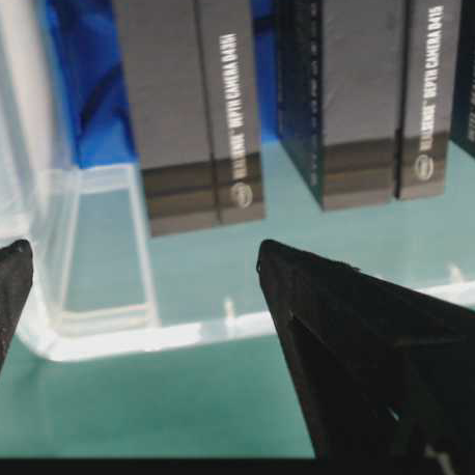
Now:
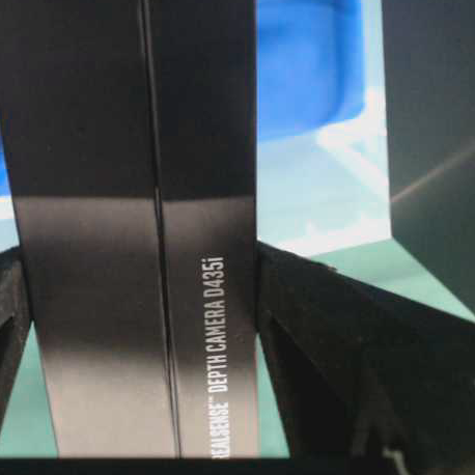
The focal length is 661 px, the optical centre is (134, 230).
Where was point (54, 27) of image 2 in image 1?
out of view
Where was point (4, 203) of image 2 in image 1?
[97, 174]
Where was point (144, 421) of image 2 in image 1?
out of view
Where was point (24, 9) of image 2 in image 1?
out of view
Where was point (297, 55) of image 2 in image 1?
out of view
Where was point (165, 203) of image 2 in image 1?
out of view
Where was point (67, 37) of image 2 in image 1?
out of view
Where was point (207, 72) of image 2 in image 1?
out of view
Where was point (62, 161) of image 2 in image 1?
out of view
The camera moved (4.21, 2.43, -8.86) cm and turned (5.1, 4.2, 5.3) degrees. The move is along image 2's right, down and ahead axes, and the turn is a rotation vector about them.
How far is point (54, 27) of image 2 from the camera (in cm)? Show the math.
Same point in image 1: out of view, so can't triangulate
Estimated depth ≈ 13.3 cm
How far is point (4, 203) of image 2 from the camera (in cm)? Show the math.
Same point in image 1: (97, 174)
Lens distortion: small
Without the rotation = (97, 174) rotated by (-5.1, -4.2, -5.3) degrees = (46, 239)
Disparity in x = 46 − 4 = 42 px
Pixels from centre = 46 − 134 = -88 px
Depth = (focal length × move right − pixels from centre × move ahead) ÷ disparity = (661 × 4.21 − (-88) × (-8.86)) ÷ 42 = (2782.81 − 779.68) ÷ 42 = 2003.13 ÷ 42 = 47.7 cm
